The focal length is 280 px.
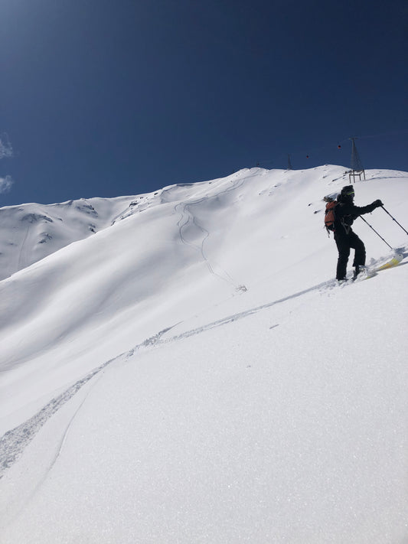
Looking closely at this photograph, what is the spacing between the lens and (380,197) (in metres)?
18.1

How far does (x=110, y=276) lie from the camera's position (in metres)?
24.9

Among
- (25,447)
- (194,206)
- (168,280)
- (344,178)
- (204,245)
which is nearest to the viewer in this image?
(25,447)

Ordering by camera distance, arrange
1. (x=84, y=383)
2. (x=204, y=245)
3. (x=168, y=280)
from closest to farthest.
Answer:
(x=84, y=383)
(x=168, y=280)
(x=204, y=245)

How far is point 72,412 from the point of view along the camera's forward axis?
460 cm

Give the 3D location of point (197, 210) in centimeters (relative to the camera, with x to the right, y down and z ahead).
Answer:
(-106, -957, 4284)

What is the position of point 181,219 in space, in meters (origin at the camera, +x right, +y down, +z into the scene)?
(-3.12, -7.18, 37.75)

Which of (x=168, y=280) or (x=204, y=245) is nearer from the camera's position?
(x=168, y=280)

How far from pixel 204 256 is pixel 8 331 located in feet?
59.4

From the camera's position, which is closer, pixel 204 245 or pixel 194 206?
pixel 204 245

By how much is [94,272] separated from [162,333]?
72.2 ft

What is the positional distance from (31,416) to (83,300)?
18019 millimetres

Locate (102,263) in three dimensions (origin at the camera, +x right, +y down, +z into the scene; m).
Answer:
(-10.87, -0.90, 29.64)

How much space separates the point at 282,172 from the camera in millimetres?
57281

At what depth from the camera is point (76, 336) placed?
63.0 ft

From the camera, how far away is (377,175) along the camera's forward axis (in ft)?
103

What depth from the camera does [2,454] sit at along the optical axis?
4.52 meters

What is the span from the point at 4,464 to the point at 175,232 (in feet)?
98.0

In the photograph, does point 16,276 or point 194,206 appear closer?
point 16,276

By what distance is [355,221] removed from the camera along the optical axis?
12875 mm

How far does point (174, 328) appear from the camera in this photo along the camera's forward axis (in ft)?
28.4

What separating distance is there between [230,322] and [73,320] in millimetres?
18166

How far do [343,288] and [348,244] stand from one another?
1907mm
